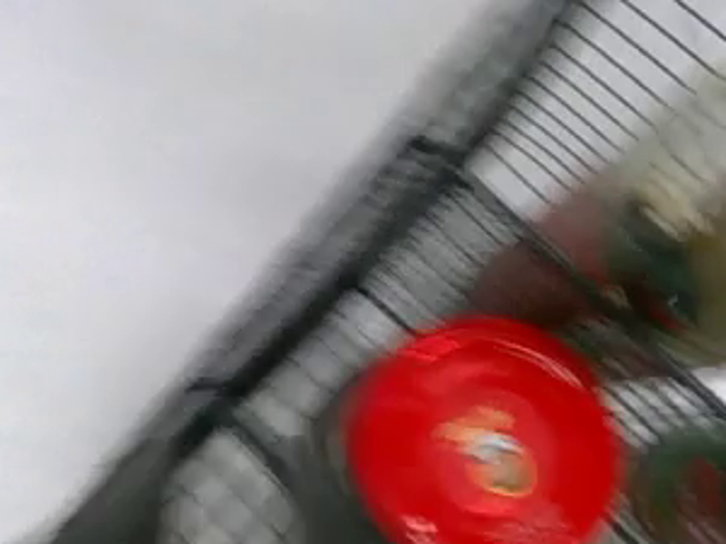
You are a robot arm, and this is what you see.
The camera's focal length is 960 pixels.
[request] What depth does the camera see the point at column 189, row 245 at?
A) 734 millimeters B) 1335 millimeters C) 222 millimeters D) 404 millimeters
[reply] D) 404 millimeters
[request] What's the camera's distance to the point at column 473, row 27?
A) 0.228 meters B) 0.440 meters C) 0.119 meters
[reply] B) 0.440 meters
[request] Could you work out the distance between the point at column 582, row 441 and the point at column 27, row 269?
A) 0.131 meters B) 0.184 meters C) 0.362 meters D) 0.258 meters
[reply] D) 0.258 meters
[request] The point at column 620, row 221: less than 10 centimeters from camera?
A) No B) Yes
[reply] A) No
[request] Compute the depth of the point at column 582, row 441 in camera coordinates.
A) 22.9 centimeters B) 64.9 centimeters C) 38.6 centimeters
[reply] A) 22.9 centimeters
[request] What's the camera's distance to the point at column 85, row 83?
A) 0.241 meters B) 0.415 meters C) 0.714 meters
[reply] B) 0.415 meters
